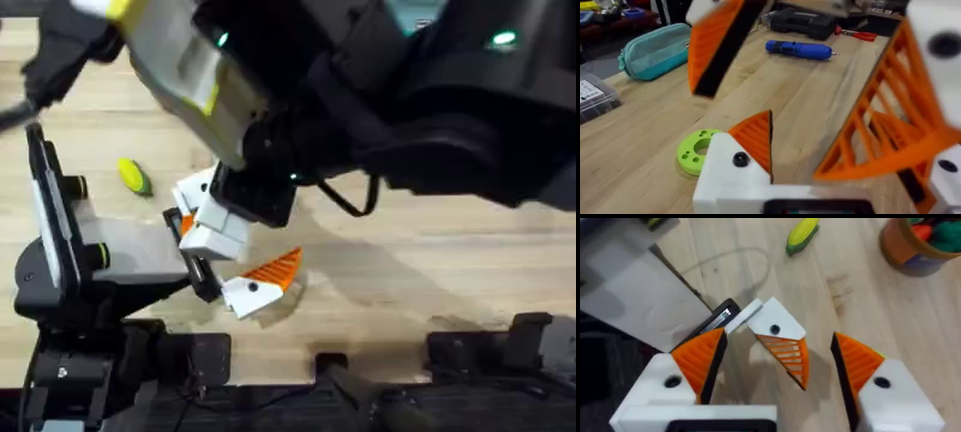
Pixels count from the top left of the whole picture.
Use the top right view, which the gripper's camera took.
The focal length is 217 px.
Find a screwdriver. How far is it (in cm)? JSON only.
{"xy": [799, 49], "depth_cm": 65.7}
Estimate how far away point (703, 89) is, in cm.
17.8
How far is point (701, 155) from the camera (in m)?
0.364
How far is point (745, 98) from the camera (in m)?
0.499
